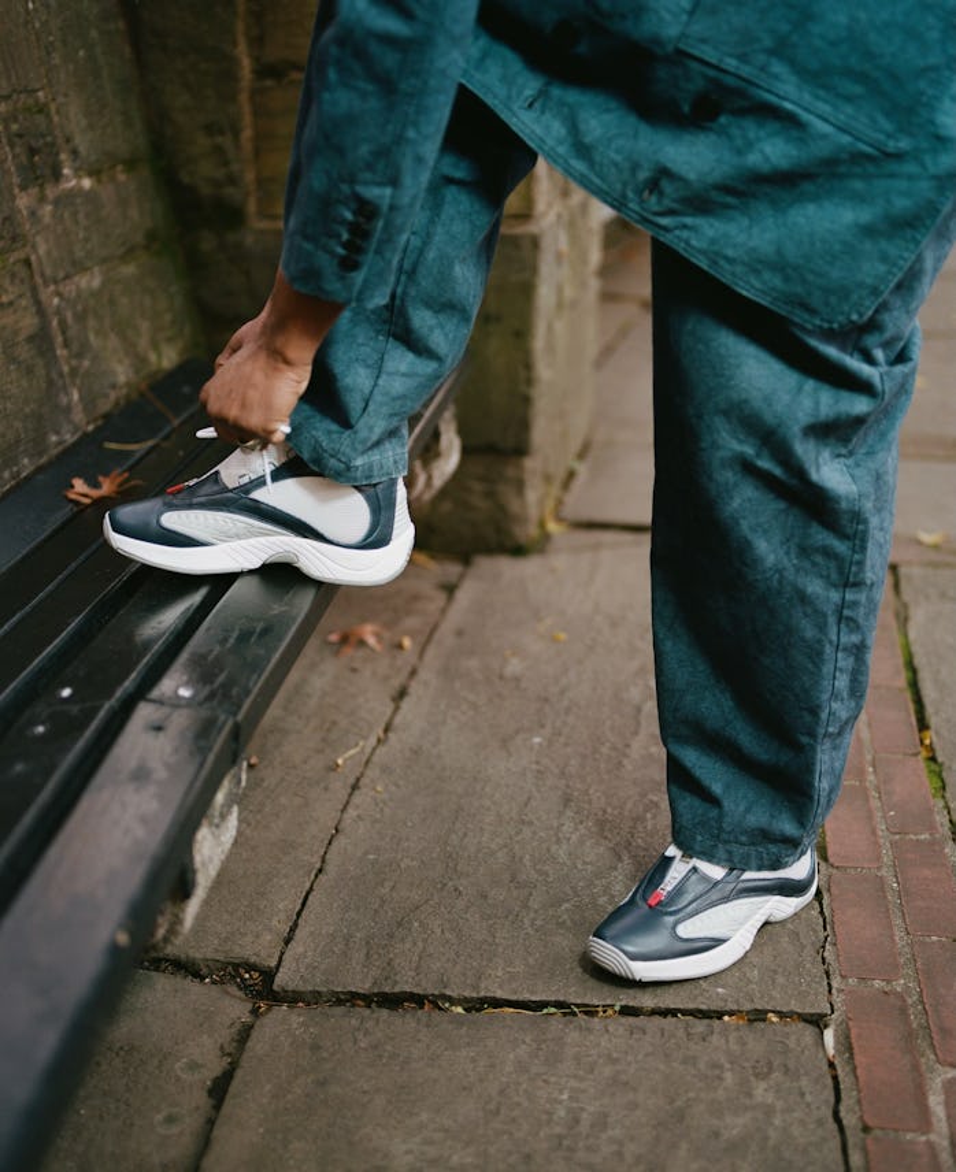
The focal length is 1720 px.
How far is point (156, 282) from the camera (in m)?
2.175
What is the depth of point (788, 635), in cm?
149.6
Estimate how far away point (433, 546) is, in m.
2.438
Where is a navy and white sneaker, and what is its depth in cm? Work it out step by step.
Position in the image: (270, 522)
Opposite edges: (103, 519), (412, 527)
Size in pixels = √((412 - 103)² + (527 - 519)²) = 309 px
Real size ≈ 28.9 cm
Depth = focal length × real size / size in pixels = 1720 × 28.9 / 309 = 160.9 cm
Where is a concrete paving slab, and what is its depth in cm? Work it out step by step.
Position in the image: (519, 808)
Opposite edges: (478, 997), (589, 537)
Size in pixels = √((589 - 478)² + (997 - 537)²) = 473 px
Real size ≈ 50.1 cm
Depth = focal length × real size / size in pixels = 1720 × 50.1 / 473 = 182.2 cm
